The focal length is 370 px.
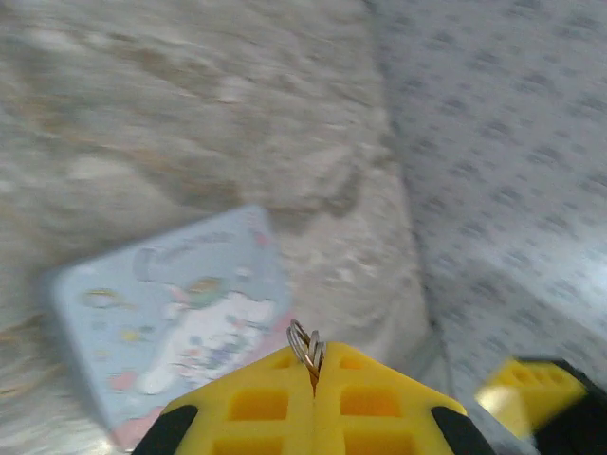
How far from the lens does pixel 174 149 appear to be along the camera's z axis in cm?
36.2

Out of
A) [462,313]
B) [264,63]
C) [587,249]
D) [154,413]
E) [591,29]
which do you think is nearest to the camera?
[154,413]

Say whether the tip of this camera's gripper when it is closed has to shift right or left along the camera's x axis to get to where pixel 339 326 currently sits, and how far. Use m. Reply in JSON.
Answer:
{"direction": "right", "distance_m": 0.052}

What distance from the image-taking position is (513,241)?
2.129 ft

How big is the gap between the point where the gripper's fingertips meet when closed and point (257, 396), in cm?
2.4

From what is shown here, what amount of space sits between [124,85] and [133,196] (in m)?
0.10

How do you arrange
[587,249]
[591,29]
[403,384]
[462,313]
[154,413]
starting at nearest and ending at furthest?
[403,384]
[154,413]
[591,29]
[587,249]
[462,313]

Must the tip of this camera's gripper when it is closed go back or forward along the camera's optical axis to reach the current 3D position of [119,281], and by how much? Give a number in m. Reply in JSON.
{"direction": "forward", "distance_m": 0.148}

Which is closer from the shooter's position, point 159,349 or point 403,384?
point 403,384

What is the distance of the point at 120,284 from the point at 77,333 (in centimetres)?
3.7

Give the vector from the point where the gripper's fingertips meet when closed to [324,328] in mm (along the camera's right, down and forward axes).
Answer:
(30, 104, 417)

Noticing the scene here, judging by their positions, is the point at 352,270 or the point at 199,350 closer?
the point at 199,350

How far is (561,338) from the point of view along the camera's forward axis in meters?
0.64

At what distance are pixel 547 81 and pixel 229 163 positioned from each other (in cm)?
51.0

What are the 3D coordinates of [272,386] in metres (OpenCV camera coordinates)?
(-0.006, 0.030, 0.071)

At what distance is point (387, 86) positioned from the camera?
2.359ft

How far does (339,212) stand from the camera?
553mm

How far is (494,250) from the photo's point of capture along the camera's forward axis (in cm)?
67.3

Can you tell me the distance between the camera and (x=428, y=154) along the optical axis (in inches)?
27.80

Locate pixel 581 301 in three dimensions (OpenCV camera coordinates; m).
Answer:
(0.463, 0.123, 0.607)

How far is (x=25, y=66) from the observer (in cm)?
27.5

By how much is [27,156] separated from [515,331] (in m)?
0.77

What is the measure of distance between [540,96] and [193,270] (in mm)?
594

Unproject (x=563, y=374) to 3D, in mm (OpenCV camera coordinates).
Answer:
(155, 87, 218)

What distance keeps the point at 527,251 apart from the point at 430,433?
693 millimetres

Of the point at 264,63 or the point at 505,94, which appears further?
the point at 505,94

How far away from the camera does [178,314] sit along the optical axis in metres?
0.27
